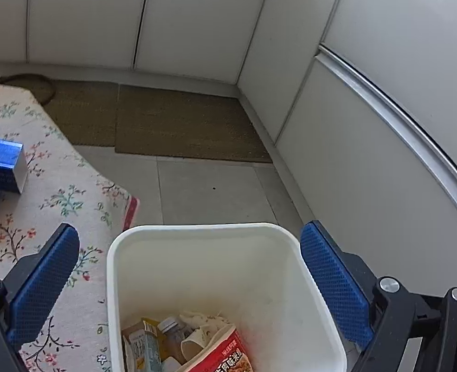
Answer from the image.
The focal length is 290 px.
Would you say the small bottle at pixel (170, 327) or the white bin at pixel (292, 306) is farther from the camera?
the small bottle
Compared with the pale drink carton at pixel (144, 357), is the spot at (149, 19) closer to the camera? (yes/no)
no
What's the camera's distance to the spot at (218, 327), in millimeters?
449 millimeters
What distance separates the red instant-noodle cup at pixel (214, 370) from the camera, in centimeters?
33.6 centimeters
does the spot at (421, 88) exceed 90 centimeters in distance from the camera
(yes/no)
no
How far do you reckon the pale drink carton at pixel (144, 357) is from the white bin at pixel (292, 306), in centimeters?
22.2 centimeters
